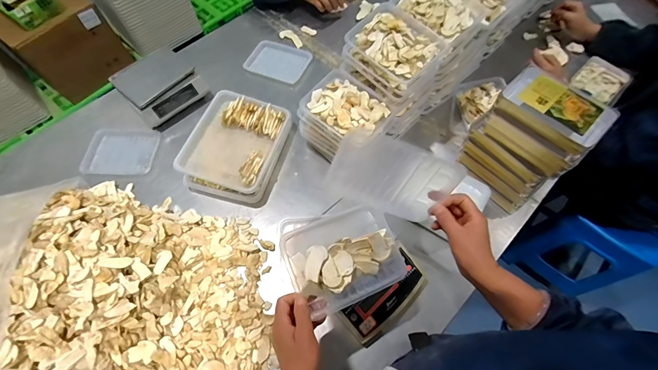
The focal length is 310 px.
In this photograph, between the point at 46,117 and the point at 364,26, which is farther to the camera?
the point at 46,117

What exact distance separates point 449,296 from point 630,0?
139.1 cm

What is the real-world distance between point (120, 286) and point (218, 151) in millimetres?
361

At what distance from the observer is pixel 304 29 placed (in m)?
1.051

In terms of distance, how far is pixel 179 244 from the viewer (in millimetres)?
672

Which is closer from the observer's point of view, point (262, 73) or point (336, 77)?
point (336, 77)

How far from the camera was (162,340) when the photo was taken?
0.600 m

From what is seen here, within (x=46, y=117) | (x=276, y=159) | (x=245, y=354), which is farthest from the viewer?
(x=46, y=117)

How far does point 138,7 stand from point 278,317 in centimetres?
196.4

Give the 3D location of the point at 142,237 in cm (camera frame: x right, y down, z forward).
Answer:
(-38.9, 10.9, 65.5)

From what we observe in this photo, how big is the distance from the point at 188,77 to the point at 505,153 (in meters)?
0.813

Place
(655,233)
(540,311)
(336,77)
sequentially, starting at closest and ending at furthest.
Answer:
(540,311)
(336,77)
(655,233)

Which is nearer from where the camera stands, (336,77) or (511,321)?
(511,321)

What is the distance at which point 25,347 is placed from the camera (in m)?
0.502

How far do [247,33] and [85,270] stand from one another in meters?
0.842

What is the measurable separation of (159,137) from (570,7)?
122.4 centimetres

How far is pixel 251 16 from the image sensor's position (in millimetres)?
1113

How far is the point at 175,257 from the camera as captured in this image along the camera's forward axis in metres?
0.658

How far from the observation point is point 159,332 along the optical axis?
61.1cm

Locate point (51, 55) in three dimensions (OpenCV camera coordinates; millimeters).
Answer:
(-1486, -695, 1677)

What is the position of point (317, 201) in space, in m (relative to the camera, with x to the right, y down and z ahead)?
(-0.029, 0.039, 0.765)

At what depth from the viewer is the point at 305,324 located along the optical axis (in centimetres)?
42.8

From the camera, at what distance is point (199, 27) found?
2054 mm
